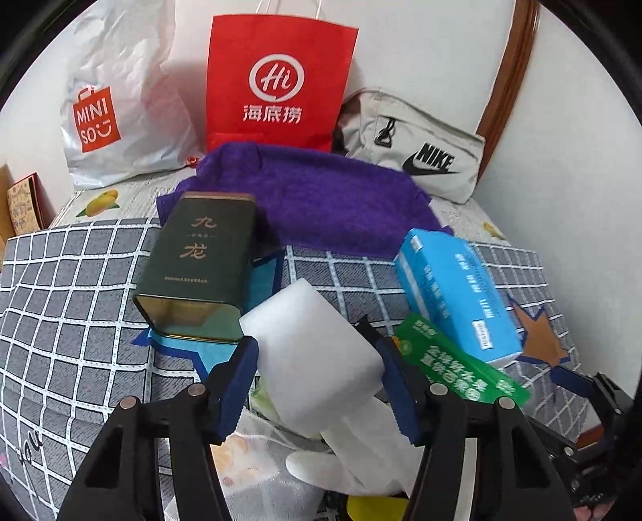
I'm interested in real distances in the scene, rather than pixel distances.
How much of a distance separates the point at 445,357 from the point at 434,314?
0.049m

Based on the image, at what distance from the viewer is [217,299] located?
14.1 cm

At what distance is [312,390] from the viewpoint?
0.323ft

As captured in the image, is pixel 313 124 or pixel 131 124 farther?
pixel 313 124

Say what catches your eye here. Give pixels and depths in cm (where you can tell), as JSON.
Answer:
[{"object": "purple towel", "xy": [321, 200], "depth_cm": 33.4}, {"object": "green packet", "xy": [454, 369], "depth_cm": 15.7}, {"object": "dark green tin", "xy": [201, 261], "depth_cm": 15.4}, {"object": "white foam block", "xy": [313, 353], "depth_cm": 11.1}, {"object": "white plastic bag", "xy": [120, 104]}, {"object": "grey pouch", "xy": [413, 152], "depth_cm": 39.0}]

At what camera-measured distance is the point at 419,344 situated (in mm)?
180

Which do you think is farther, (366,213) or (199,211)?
(366,213)

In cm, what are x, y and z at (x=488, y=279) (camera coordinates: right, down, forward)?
(18.2, 0.1, 21.5)

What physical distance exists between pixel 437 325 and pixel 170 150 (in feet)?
1.411

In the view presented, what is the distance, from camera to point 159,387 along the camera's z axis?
0.146m

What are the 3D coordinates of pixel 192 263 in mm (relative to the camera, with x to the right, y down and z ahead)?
(-84, -10, 152)

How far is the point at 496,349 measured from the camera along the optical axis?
0.525 ft

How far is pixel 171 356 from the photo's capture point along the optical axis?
166 mm

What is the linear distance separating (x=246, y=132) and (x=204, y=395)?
0.413 metres

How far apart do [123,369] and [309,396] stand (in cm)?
16.0

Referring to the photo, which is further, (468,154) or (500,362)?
(468,154)

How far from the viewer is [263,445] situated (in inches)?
5.24

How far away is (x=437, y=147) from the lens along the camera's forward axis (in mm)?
391
